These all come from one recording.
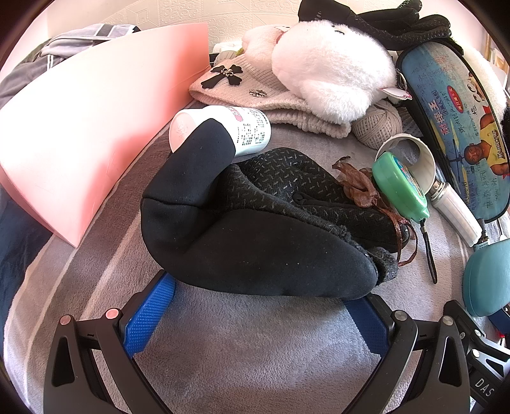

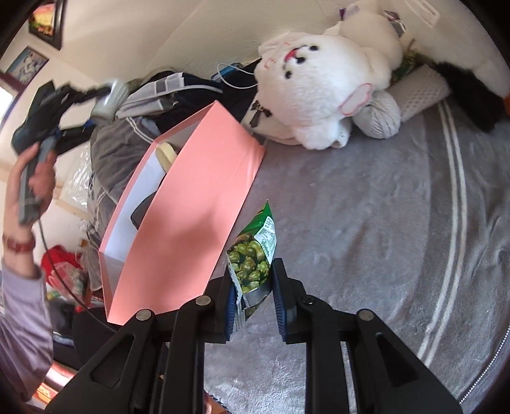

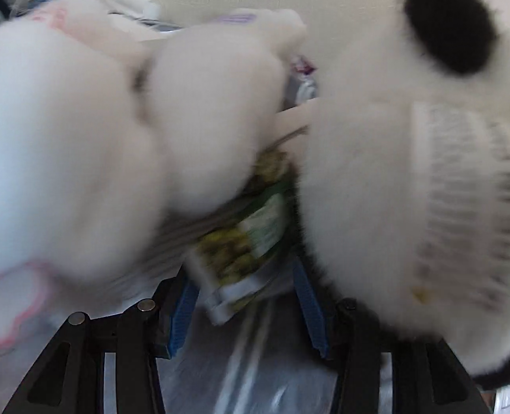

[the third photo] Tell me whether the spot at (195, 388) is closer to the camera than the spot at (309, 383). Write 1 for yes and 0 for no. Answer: 1
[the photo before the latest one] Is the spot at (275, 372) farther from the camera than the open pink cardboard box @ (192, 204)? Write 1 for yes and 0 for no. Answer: 0
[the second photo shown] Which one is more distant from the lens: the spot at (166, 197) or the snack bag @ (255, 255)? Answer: the spot at (166, 197)
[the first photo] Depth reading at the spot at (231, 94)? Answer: around 14.1 cm
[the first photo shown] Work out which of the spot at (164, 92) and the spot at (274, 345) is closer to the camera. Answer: the spot at (274, 345)
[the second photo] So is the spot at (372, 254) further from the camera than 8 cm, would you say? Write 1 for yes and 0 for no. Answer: 1
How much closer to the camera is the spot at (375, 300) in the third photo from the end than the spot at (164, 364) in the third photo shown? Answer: 6.8 cm
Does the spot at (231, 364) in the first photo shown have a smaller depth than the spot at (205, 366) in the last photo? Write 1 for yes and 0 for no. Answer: 1
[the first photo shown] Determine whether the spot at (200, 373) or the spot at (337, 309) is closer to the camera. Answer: the spot at (200, 373)
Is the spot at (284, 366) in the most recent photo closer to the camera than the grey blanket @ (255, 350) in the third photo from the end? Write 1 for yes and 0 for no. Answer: 0
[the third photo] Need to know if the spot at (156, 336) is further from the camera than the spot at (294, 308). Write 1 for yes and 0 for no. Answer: 0
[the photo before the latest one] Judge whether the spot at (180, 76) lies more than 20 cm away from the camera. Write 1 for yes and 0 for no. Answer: 1
